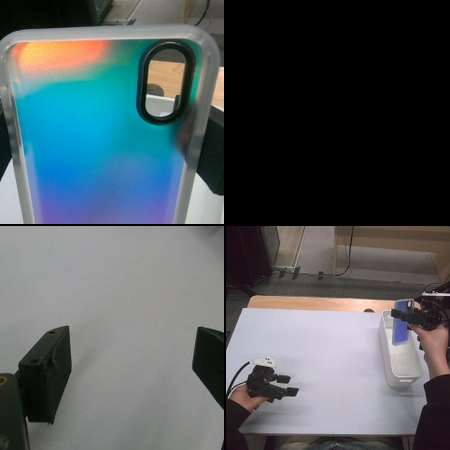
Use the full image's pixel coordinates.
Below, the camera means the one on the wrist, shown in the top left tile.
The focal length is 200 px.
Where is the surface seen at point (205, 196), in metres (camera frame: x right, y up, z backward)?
(0.101, -0.093, -0.240)

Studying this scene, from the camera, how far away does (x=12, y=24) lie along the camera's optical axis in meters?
1.367

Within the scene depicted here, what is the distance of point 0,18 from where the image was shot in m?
1.301

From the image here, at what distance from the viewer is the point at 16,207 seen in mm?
268

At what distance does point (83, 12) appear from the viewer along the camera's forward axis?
1.415m

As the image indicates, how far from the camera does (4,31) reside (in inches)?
53.57

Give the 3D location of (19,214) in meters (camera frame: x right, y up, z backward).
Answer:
(-0.127, -0.142, -0.263)

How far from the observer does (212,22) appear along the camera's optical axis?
146.2 cm

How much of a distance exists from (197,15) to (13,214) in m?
1.681

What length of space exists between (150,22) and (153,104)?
1.580 metres

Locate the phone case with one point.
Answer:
(102,135)

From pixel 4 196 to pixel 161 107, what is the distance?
10.01 inches

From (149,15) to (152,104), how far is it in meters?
1.665

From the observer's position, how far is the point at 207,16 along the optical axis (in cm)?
150.8

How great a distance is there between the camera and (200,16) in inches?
59.92
